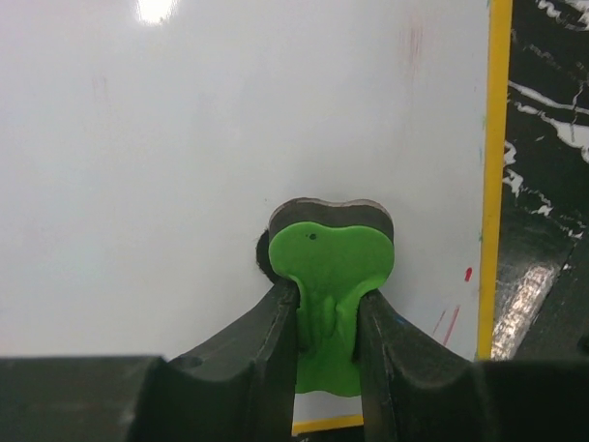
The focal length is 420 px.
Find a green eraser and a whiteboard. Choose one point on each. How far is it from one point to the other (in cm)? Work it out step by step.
Green eraser: at (330, 237), depth ≈ 11.6 cm
Whiteboard: at (142, 118), depth ≈ 13.7 cm
Offset across the image ≈ 7.3 cm
Depth offset = 13.7 − 11.6 = 2.1 cm
Distance = √(offset across the image² + depth offset²) = √(7.3² + 2.1²) = 7.6 cm
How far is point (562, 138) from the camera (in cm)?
21.5
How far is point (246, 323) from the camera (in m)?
0.099
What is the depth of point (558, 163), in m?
0.212
